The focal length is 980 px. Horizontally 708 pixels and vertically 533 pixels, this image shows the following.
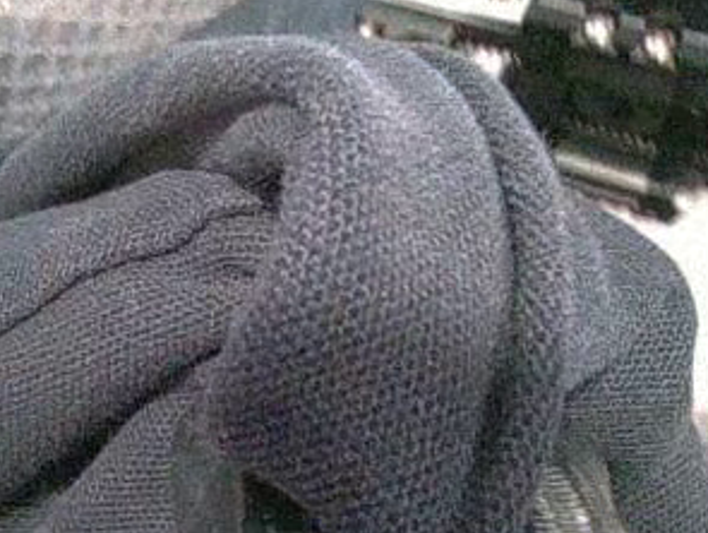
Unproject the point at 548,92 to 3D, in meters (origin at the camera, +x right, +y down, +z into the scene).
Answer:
(0.031, -0.027, 0.160)

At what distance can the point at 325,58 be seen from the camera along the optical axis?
82 millimetres

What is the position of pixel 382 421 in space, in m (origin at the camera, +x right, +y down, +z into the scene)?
(0.002, 0.010, 0.064)

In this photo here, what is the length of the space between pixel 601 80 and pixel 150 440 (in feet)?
0.308

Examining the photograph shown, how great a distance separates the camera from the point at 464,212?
0.072m

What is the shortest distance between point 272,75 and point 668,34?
3.10 inches

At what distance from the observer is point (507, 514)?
66 mm

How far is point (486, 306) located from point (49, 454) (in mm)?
57

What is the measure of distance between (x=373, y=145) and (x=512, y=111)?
0.019m

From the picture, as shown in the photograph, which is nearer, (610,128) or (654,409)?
(654,409)

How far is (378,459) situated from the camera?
2.51 inches

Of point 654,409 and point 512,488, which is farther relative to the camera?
point 654,409

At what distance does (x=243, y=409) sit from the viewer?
6.4cm

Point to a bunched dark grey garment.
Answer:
[236, 303]

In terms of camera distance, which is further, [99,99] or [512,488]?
[99,99]

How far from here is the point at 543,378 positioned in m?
0.069

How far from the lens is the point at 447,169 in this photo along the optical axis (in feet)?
0.241

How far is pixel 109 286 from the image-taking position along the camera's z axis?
3.93 inches
